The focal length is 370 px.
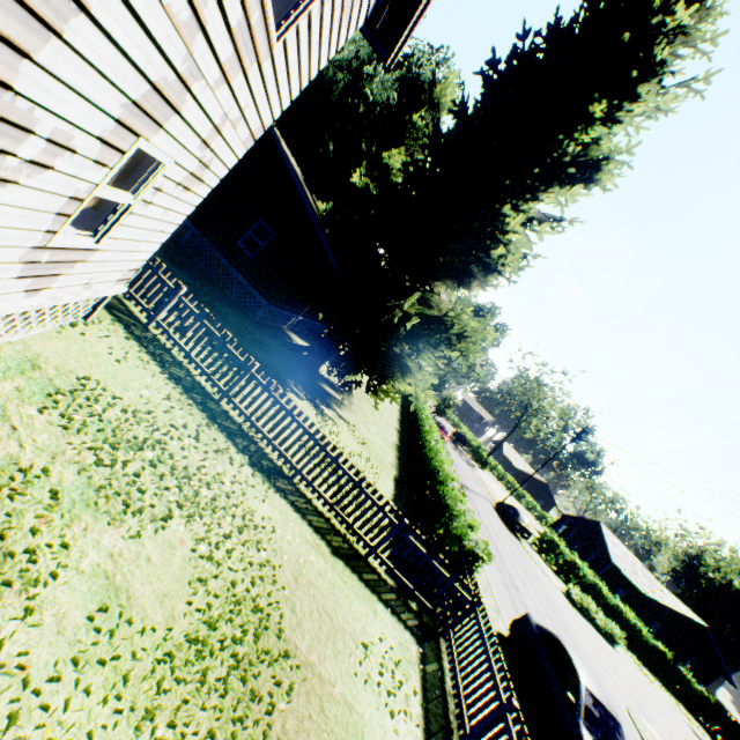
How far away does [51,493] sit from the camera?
163 inches

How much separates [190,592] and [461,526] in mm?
7917

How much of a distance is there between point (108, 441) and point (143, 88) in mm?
4340

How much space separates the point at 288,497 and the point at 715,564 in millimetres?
78850

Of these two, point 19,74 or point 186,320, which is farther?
point 186,320

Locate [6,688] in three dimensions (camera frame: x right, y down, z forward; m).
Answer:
(-2.71, 2.38, 2.76)

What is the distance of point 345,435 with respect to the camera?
48.4ft

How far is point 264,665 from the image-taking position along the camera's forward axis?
457 centimetres

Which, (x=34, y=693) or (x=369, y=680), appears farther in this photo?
(x=369, y=680)

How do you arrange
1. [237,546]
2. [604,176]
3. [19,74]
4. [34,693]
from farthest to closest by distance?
[604,176] → [237,546] → [34,693] → [19,74]

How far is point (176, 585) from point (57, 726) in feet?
5.33

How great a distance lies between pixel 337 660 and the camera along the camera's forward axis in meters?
5.54

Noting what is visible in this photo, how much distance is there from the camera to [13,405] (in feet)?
15.1

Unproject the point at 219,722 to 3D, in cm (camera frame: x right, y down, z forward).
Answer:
(-152, 354, 372)

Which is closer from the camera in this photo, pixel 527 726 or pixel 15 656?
pixel 15 656

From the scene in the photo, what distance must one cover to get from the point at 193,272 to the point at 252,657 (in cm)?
1467

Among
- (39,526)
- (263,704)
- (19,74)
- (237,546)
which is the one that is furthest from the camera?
(237,546)

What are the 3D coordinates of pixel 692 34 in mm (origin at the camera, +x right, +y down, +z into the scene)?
(14401, -15021, 16547)

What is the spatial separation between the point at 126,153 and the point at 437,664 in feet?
32.5

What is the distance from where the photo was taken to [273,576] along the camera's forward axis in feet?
19.1

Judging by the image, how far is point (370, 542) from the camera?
8633mm

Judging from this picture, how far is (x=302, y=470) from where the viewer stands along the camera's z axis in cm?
862

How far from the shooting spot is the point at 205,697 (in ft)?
12.4
